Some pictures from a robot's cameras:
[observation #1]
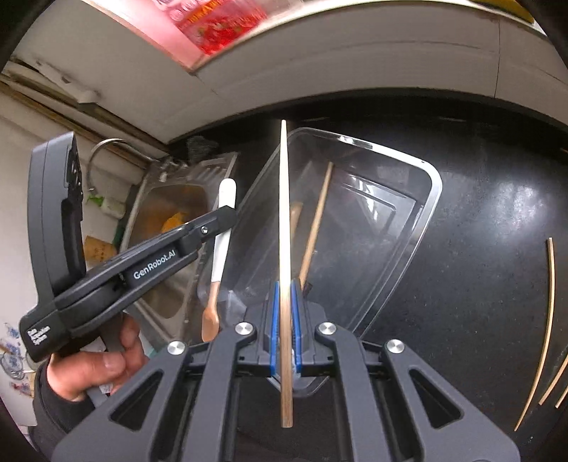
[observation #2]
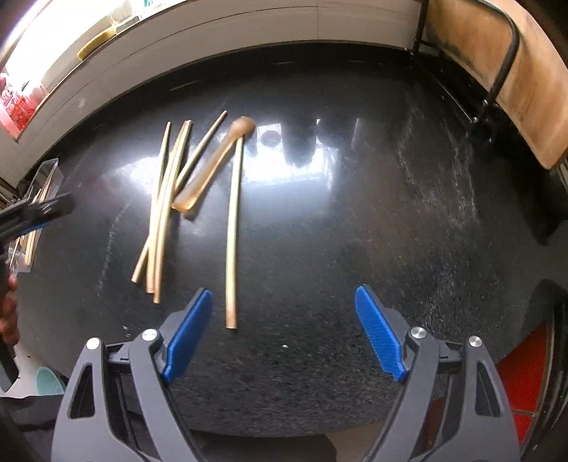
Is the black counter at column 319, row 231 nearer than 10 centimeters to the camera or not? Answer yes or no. no
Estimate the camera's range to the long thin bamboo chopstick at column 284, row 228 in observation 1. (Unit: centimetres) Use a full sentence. The range from the camera to the long thin bamboo chopstick at column 284, row 228 in observation 1 is 14.0 centimeters.
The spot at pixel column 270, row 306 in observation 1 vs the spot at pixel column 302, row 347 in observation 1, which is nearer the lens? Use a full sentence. Out of the spot at pixel column 270, row 306 in observation 1 and the spot at pixel column 302, row 347 in observation 1, closest to the camera is the spot at pixel column 302, row 347 in observation 1.
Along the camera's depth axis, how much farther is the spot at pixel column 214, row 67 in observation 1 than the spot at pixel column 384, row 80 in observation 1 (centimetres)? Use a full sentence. Subtracting the depth of the spot at pixel column 384, row 80 in observation 1 from that of the spot at pixel column 214, row 67 in observation 1 gives 4.8 centimeters.
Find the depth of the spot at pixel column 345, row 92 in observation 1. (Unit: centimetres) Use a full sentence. Looking through the camera, the spot at pixel column 345, row 92 in observation 1 is about 27.6 centimeters away.
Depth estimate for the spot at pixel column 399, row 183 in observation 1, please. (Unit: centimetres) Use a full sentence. The camera sees the spot at pixel column 399, row 183 in observation 1 at a depth of 22.8 centimeters.
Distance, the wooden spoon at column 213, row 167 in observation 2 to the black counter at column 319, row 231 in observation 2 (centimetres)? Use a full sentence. Between the wooden spoon at column 213, row 167 in observation 2 and the black counter at column 319, row 231 in observation 2, the distance is 14.1 centimeters.
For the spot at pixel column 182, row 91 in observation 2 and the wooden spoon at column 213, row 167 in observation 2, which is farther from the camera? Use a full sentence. Between the spot at pixel column 182, row 91 in observation 2 and the wooden spoon at column 213, row 167 in observation 2, the one lying at greater depth is the spot at pixel column 182, row 91 in observation 2.
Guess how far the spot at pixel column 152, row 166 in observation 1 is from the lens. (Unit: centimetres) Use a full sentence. From the lens, the spot at pixel column 152, row 166 in observation 1 is about 54.6 centimeters away.
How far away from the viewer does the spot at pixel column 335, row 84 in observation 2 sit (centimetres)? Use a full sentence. The camera sees the spot at pixel column 335, row 84 in observation 2 at a depth of 29.3 centimeters.
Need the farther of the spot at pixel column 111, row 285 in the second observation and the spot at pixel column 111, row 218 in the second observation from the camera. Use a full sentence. Comparing the spot at pixel column 111, row 218 in the second observation and the spot at pixel column 111, row 285 in the second observation, the more distant object is the spot at pixel column 111, row 218 in the second observation.
